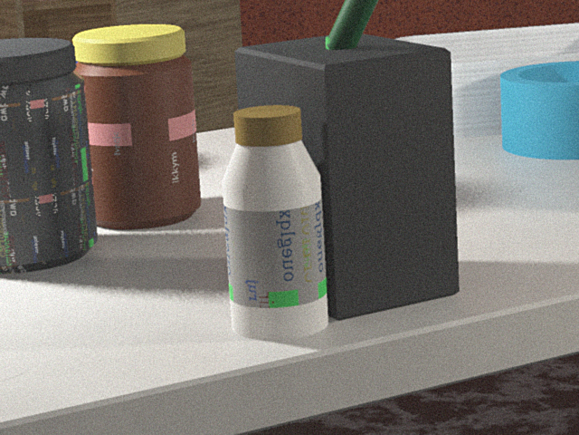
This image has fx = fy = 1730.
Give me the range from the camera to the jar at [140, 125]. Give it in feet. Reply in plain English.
That's 3.2 ft.
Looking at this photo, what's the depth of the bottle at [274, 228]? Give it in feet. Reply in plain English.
About 2.5 ft.
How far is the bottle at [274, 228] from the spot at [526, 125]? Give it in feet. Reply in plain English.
Roughly 1.3 ft in a straight line.
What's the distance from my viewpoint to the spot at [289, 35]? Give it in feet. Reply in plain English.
13.5 ft, roughly.
